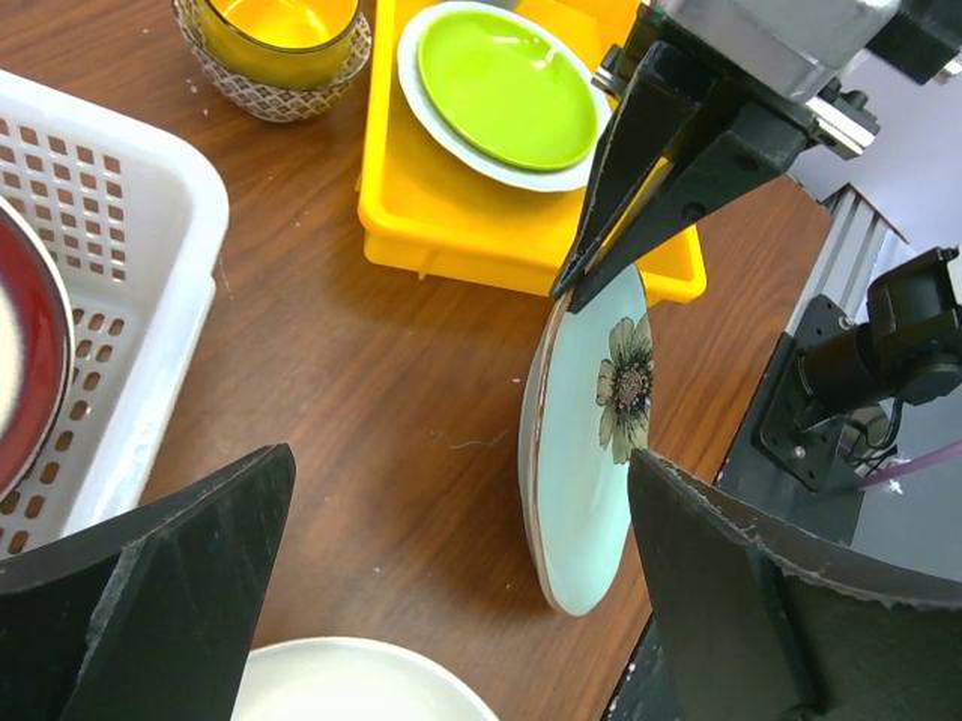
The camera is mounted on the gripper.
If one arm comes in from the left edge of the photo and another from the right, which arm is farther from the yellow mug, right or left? right
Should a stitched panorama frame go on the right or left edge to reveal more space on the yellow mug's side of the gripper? left
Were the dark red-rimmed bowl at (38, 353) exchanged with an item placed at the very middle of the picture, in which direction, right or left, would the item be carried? left
